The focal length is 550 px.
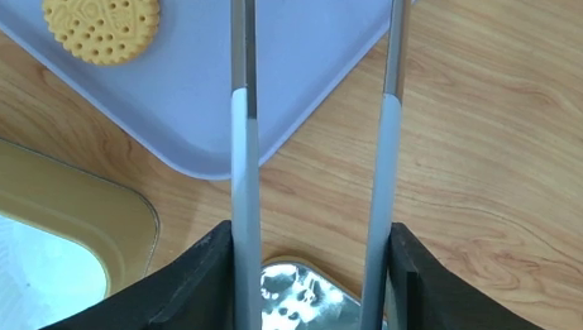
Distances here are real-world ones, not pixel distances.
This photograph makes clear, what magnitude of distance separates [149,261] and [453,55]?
175mm

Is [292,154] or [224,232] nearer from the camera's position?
[224,232]

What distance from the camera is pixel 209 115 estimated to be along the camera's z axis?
10.00 inches

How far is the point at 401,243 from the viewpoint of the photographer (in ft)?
0.401

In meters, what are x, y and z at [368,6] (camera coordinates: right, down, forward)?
(0.034, -0.069, 0.235)

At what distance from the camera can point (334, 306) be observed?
0.919ft

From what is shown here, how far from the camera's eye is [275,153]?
261mm

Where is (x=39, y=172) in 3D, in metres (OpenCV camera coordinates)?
(-0.111, 0.003, 0.251)

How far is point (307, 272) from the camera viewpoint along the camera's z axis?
0.274m

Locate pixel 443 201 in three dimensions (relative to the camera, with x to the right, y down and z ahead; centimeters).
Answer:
(7.5, 1.8, 26.2)

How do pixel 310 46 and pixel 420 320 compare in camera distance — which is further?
pixel 310 46

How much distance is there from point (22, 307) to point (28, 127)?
0.291ft

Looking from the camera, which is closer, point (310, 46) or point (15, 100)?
point (310, 46)

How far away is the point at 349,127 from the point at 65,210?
5.00 inches

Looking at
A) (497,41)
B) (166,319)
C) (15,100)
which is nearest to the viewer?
(166,319)

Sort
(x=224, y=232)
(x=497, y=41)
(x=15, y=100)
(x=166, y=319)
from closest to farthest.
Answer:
(x=166, y=319) → (x=224, y=232) → (x=497, y=41) → (x=15, y=100)

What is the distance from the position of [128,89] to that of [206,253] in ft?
0.508

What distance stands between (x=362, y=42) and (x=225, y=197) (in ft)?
0.325

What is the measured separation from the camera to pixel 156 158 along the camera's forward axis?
266mm

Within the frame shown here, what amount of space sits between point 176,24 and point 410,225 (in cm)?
14.4

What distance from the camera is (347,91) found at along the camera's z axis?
0.249m

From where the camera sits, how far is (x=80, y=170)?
0.269m

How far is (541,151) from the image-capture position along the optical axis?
0.251m
